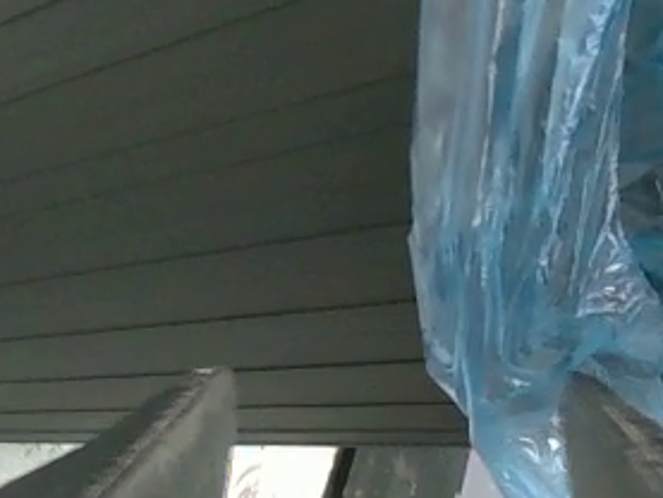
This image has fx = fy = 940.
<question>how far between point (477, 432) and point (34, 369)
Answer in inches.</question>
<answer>5.3 in</answer>
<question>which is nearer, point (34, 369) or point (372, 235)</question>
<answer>point (372, 235)</answer>
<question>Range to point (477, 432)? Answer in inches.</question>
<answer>5.6 in</answer>
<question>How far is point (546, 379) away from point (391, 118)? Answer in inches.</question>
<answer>1.9 in</answer>
